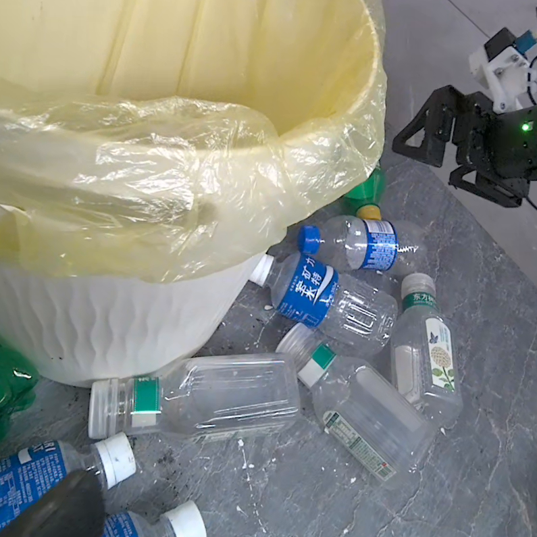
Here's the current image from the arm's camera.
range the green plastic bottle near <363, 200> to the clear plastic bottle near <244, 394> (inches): 12
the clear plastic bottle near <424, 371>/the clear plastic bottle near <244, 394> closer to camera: clear plastic bottle near <244, 394>
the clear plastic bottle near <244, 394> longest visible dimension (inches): 6
